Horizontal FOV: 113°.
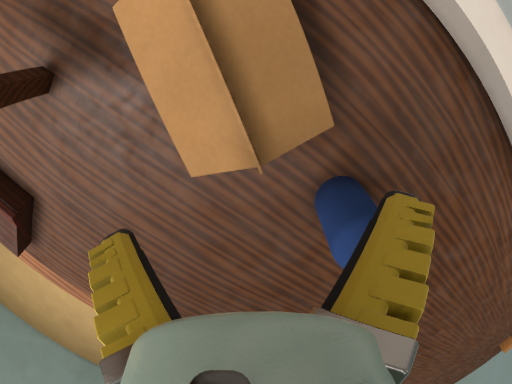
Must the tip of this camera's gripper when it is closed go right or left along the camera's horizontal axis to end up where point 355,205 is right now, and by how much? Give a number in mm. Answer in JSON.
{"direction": "right", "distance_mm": 100}

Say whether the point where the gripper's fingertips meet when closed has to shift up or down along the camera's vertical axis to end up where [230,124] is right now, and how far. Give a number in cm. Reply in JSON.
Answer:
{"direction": "up", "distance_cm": 7.1}

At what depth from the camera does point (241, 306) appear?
1.428 ft

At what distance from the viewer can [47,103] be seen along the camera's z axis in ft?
0.857

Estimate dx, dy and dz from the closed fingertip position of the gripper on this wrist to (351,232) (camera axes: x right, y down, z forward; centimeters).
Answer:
(8.7, 1.6, 11.0)

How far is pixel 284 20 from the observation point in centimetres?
16.9

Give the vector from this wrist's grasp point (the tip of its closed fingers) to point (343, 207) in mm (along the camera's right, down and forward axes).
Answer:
(89, -6, 139)

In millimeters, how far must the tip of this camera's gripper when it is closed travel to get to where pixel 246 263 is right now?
282

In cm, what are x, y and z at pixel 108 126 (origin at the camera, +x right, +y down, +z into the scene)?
(-18.5, -8.2, 28.2)

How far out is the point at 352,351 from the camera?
3.8 cm

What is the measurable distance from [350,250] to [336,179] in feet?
0.357

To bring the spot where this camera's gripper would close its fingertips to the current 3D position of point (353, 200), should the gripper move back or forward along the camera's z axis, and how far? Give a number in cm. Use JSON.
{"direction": "forward", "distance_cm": 14.1}

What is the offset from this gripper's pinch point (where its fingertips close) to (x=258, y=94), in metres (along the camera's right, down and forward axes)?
(0.001, -0.092, 0.062)

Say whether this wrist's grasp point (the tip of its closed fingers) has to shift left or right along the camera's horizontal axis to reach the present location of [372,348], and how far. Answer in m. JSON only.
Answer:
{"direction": "right", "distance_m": 0.023}

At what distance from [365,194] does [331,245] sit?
0.243 ft

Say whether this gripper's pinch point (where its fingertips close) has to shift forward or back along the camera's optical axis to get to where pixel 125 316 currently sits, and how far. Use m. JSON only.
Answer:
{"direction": "back", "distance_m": 0.052}

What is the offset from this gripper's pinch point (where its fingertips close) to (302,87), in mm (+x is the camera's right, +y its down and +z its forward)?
(36, -104, 75)

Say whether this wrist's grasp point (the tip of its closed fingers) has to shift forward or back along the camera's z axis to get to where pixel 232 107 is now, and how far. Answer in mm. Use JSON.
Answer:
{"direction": "forward", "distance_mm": 45}

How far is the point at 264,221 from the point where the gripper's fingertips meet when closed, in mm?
232

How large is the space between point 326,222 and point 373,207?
5.3 cm
